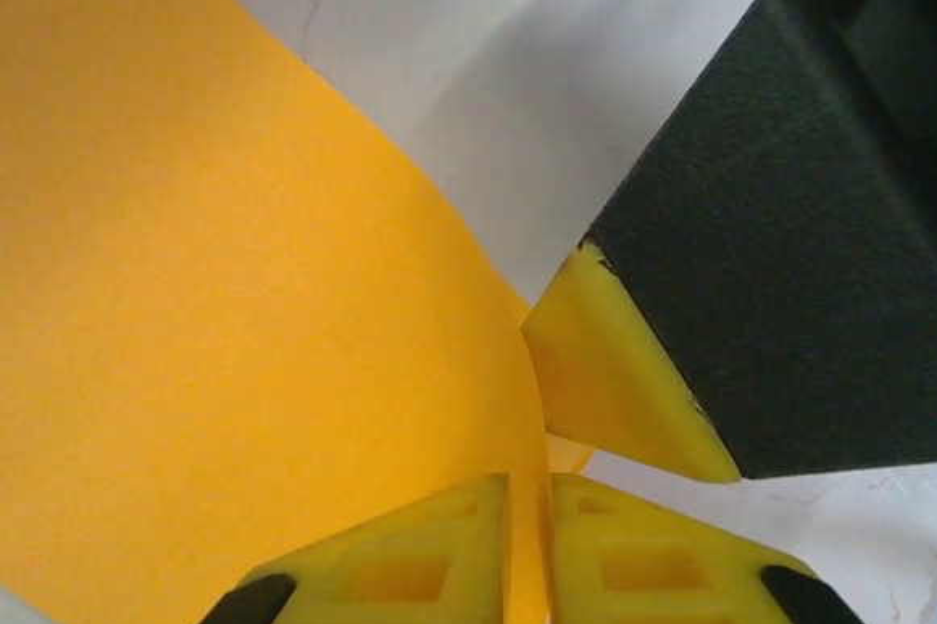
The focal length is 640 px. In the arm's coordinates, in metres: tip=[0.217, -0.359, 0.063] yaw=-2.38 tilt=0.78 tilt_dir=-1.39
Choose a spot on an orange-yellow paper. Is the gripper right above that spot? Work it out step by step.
Orange-yellow paper: pixel (263, 347)
Spot straight below the gripper: (424, 470)
Gap right in the picture ≈ -0.033 m
Gap up in the picture ≈ 0.026 m
Picture right, in the arm's axes = (cos(yaw), sin(yaw)) = (cos(-2.38), sin(-2.38)) = (-0.724, -0.690)
Picture up, in the arm's axes = (-sin(yaw), cos(yaw)) = (0.690, -0.724)
Move = gap right × picture right + gap up × picture up = -0.033 × (-0.724, -0.690) + 0.026 × (0.690, -0.724) = (0.042, 0.004) m
Goal = tip + move = (0.217, -0.359) + (0.042, 0.004) = (0.259, -0.355) m
Distance to move = √(0.042² + 0.004²) = 0.042 m
Lined up (within 0.02 m)? 0.042 ≥ 0.02, so no
